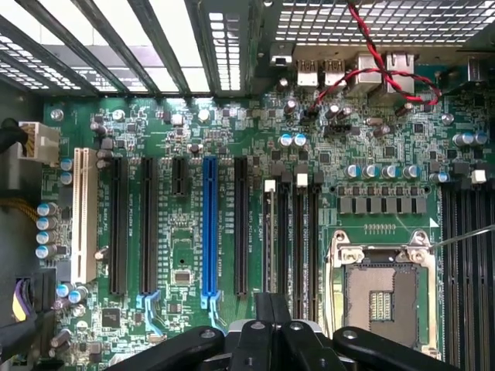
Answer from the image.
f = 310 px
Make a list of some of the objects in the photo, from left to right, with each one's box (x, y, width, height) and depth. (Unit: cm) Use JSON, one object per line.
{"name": "silver blue capacitor", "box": [35, 244, 22, 16], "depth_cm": 19.5}
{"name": "silver blue capacitor", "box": [36, 216, 21, 14], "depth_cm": 19.5}
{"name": "silver blue capacitor", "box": [36, 230, 20, 15], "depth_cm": 19.5}
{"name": "silver blue capacitor", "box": [37, 203, 21, 13], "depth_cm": 19.7}
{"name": "green motherboard", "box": [41, 93, 449, 276], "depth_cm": 19.7}
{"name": "silver blue capacitor", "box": [56, 283, 18, 15], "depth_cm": 19.5}
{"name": "silver blue capacitor", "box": [68, 286, 20, 18], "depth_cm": 19.6}
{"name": "white PCI slot", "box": [71, 148, 27, 136], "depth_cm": 19.1}
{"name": "black RAM slot", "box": [108, 158, 20, 137], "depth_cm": 19.5}
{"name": "black RAM slot", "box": [140, 158, 18, 136], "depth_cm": 19.8}
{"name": "black RAM slot", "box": [172, 157, 17, 40], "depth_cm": 19.9}
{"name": "blue expansion slot", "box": [201, 156, 17, 153], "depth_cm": 20.1}
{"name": "black RAM slot", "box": [234, 157, 15, 139], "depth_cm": 20.1}
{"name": "black RAM slot", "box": [292, 187, 14, 132], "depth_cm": 20.2}
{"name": "black RAM slot", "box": [308, 184, 13, 138], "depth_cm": 19.7}
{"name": "silver blue capacitor", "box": [344, 165, 16, 14], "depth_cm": 20.2}
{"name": "silver blue capacitor", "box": [362, 165, 17, 14], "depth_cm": 20.2}
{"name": "silver blue capacitor", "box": [402, 165, 19, 14], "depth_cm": 20.3}
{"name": "silver blue capacitor", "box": [429, 172, 20, 11], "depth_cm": 20.3}
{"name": "silver blue capacitor", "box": [452, 133, 22, 14], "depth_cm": 20.4}

